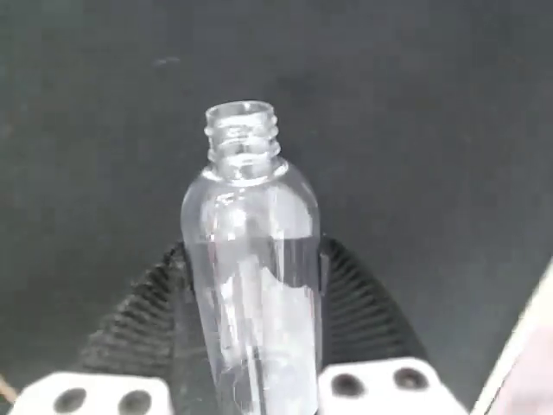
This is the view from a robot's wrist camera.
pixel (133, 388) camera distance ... 0.076 meters
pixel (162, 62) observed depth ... 0.125 meters
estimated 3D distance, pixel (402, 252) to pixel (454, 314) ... 0.049 meters
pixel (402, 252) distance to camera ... 0.171 meters
